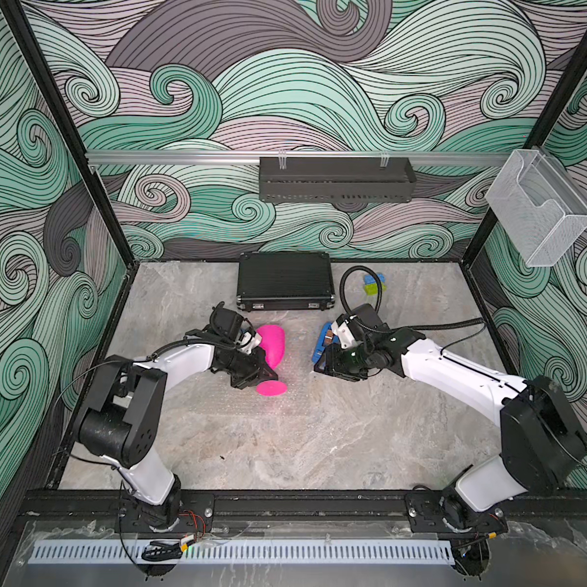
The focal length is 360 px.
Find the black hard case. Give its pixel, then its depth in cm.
(260, 286), 110.7 cm
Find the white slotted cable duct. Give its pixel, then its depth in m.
(200, 552), 0.711 m
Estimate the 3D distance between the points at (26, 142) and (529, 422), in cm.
105.5
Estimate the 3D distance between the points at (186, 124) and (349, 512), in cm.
100.4
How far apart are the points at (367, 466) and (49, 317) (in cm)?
83.4
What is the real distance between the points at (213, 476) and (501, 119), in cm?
112.4
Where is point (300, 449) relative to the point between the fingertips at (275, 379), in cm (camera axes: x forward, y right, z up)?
-4.8, 6.0, -15.2
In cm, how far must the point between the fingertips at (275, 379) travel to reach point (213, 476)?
25.4
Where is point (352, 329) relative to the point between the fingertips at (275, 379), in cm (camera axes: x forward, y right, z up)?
-17.2, 15.8, 14.4
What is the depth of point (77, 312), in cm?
97.9
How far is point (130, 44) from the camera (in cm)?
78.9
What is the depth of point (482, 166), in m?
1.02
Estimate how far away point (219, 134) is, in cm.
95.1
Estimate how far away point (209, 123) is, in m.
0.92
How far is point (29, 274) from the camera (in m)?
0.79
